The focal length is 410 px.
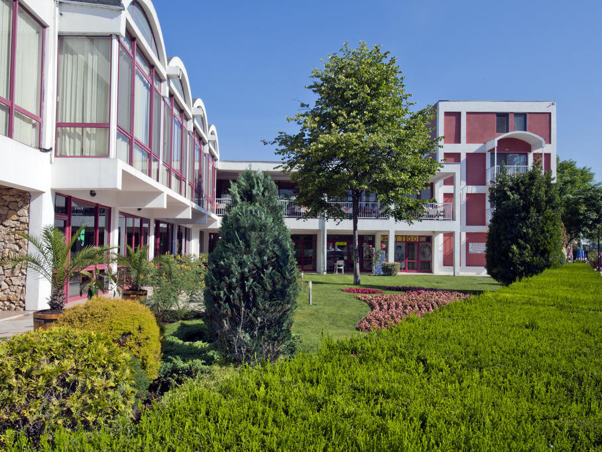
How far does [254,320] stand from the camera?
188 inches

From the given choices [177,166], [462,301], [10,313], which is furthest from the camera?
[177,166]

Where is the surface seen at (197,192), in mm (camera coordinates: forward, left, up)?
(19858, 5123, 1635)

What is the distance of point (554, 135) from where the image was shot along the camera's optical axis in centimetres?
3203

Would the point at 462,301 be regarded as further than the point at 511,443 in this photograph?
Yes

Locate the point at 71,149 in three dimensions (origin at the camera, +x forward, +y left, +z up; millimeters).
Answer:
(9463, 5461, 1828)

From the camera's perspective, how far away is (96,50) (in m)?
9.60

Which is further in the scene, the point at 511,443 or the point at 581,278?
the point at 581,278

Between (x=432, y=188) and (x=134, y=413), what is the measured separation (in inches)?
1164

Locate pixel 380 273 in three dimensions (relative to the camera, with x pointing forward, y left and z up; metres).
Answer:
(27.18, -5.28, -3.17)

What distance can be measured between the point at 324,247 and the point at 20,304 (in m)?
19.4

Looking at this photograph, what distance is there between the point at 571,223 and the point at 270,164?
2626 centimetres

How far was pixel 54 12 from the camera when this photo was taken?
9280mm

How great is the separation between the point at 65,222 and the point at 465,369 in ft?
34.6

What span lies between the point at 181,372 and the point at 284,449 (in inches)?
135

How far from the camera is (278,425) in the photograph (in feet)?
6.94

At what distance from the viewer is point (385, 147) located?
54.5 ft

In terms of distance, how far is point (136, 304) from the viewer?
4933mm

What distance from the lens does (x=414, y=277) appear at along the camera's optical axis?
25.0 meters

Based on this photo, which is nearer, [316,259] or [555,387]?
[555,387]

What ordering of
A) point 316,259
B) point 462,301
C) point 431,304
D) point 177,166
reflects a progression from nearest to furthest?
point 462,301 < point 431,304 < point 177,166 < point 316,259

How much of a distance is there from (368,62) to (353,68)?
30.4 inches

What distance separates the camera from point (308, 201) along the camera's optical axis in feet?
61.3
